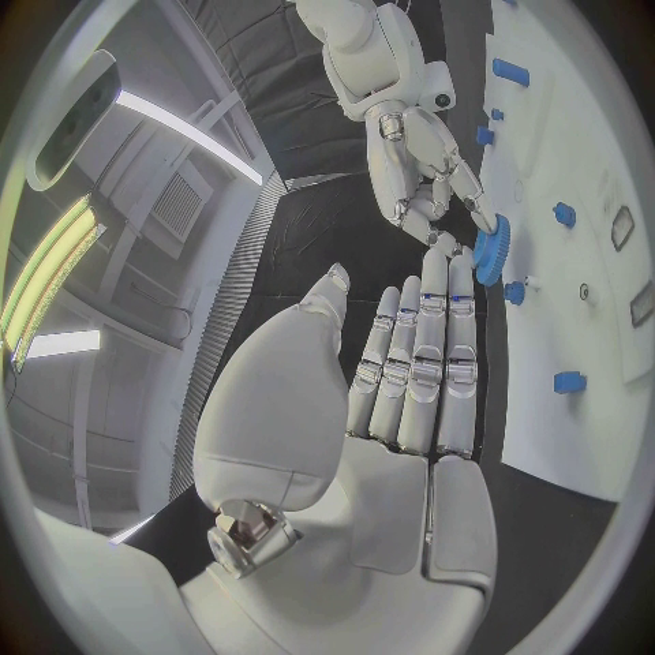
Can you tell me whether the point at (187,422) or the point at (202,204) is closer to the camera?
The point at (187,422).
What's the 3D distance the point at (198,335) to the point at (461,235) (cm)?
Around 197.2 cm.
When you look at this picture and think about how far things are from the camera, which would you say is nearer, the point at (461,235) or the point at (265,289)?
The point at (461,235).
Is it the point at (317,243) or the point at (198,335) that's closer to the camera?
The point at (317,243).
what depth is the point at (265,313) at
(in cm)
Around 105.5 cm.
Find the distance between the point at (202,204) and the point at (187,422). (in cm)
Around 175.5 cm.
